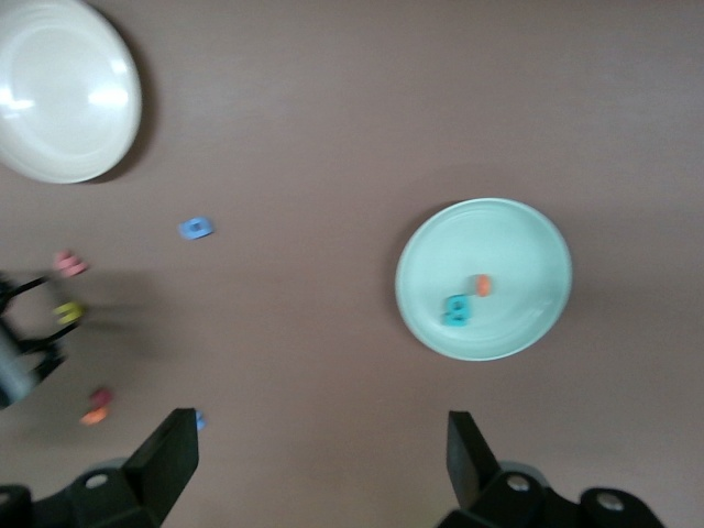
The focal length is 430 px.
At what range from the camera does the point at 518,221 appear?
48.6cm

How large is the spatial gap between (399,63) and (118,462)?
2.204ft

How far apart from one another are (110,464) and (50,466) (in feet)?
0.317

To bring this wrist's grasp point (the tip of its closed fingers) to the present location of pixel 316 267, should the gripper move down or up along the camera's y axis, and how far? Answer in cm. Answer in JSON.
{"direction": "up", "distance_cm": 5.7}

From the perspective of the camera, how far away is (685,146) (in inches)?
18.33

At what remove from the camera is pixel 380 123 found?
0.478 m

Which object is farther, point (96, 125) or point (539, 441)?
point (539, 441)

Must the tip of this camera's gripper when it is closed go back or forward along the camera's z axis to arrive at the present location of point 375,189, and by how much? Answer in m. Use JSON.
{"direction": "forward", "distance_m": 0.334}

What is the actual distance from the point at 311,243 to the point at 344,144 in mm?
123

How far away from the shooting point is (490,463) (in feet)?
0.376

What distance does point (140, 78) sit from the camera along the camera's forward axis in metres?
0.480

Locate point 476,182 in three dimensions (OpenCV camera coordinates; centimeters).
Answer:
(14.0, -9.6, 48.9)

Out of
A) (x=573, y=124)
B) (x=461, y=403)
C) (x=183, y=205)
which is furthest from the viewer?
(x=461, y=403)

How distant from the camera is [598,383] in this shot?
0.546 metres

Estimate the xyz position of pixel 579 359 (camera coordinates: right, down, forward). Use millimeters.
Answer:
(286, 119, 539)

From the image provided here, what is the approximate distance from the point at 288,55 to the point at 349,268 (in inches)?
9.90

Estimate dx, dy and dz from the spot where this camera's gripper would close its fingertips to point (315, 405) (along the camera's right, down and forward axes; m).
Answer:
(-0.043, 0.131, 0.417)

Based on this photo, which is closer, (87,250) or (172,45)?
(172,45)

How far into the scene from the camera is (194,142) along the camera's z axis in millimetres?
496

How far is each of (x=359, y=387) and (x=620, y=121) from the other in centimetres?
44.4

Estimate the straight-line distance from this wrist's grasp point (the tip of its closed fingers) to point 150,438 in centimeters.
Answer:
6.3

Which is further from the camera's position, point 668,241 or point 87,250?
point 87,250

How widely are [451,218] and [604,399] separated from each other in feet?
1.053

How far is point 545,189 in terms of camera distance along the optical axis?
19.17 inches

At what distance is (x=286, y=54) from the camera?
46.5 centimetres

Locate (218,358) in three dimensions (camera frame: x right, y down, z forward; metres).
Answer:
(-0.183, 0.124, 0.570)

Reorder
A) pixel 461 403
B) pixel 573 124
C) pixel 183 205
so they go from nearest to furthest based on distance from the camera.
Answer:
pixel 573 124 < pixel 183 205 < pixel 461 403
